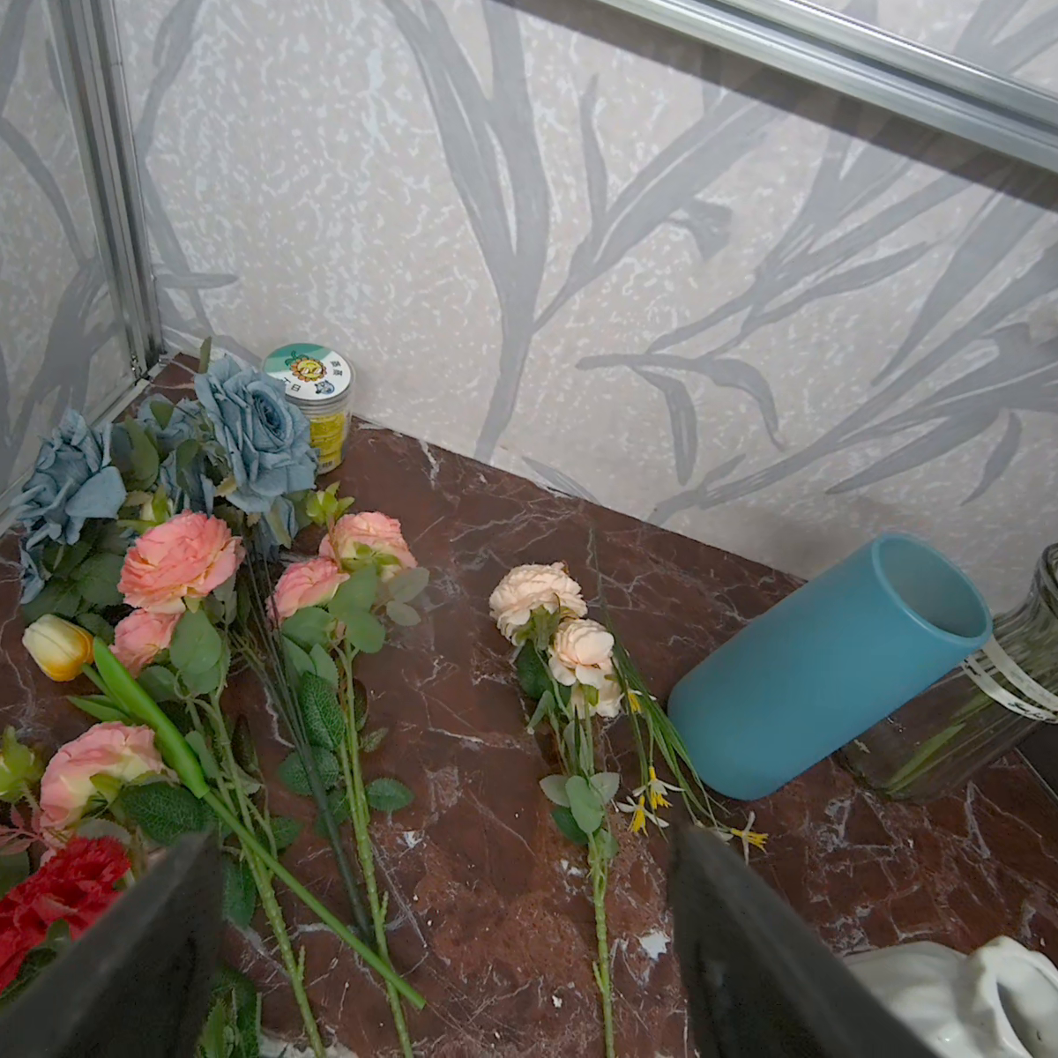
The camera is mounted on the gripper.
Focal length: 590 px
[request] The yellow tulip at pixel <63, 648> and the red bloom: which one is nearer to the camera?
[reply] The red bloom
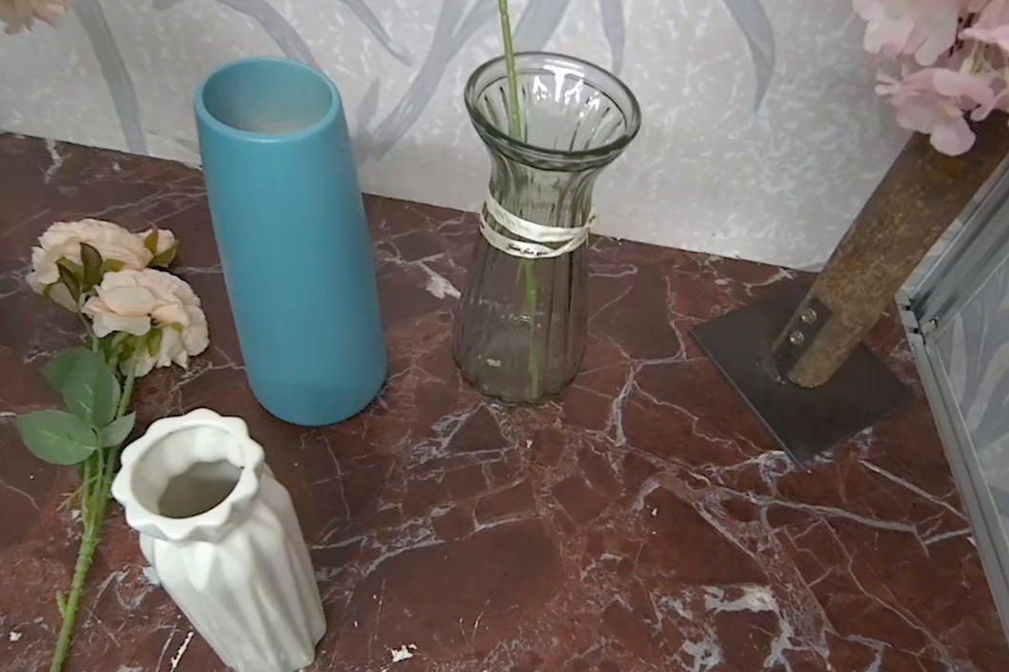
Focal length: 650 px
[request] The blue vase and the marble at pixel <597, 586>: which one is nearer to the camera?
[reply] The blue vase
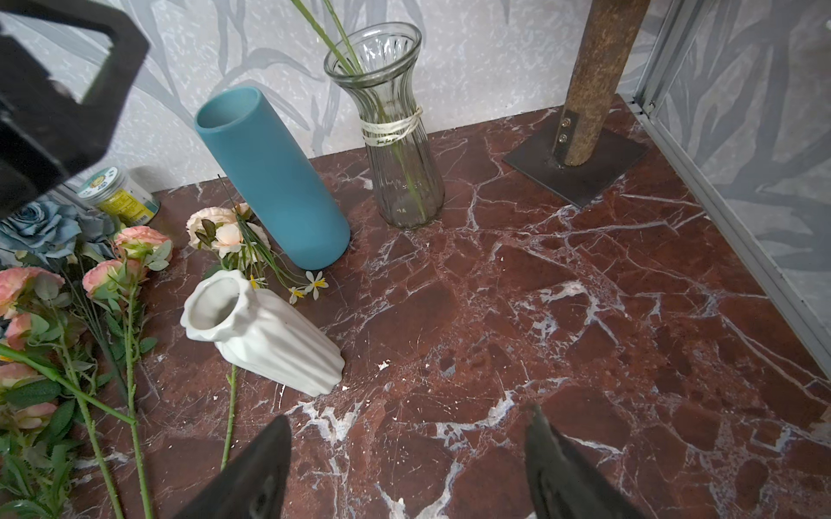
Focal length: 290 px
[request] The blue vase and the green stem at pixel <232, 379>: which one is nearer to the camera?
[reply] The blue vase
